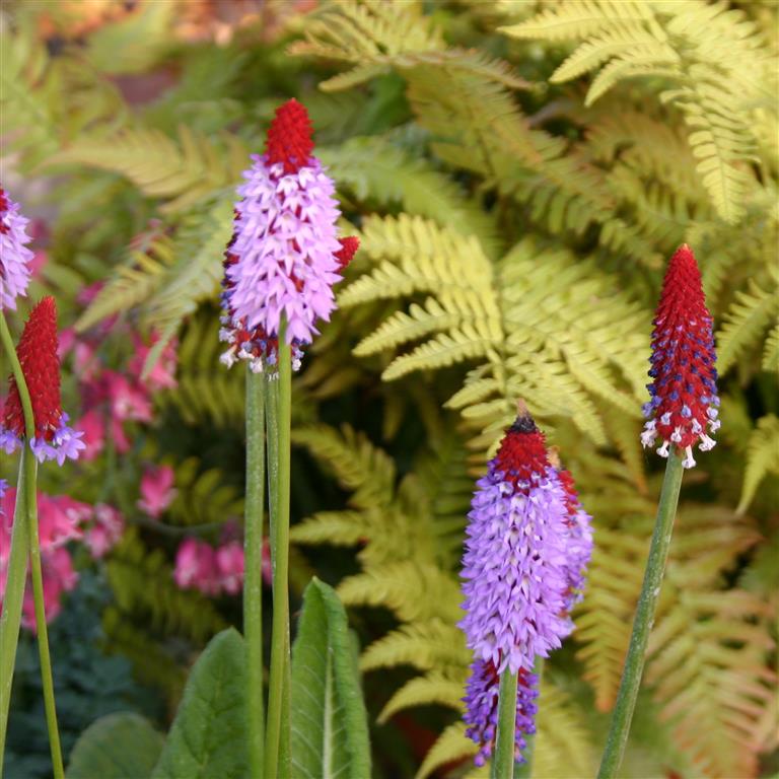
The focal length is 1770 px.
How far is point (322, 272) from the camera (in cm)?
50.2
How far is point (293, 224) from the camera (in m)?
0.497
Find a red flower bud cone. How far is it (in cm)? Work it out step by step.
Position in the image: (290, 137)
Endpoints: (287, 172), (293, 98)
Apparent size = √((293 - 287)² + (172 - 98)²) = 74 px
Actual size ≈ 2.1 cm
Distance = focal length × actual size / apparent size = 1770 × 2.1 / 74 = 50.2 cm
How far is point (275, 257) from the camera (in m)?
0.497
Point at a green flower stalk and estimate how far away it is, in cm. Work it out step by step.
Position in the image: (676, 431)
Endpoints: (615, 776), (692, 253)
Apparent size = √((692 - 615)² + (776 - 253)²) = 529 px
Actual size ≈ 15.7 cm
Distance = focal length × actual size / apparent size = 1770 × 15.7 / 529 = 52.5 cm
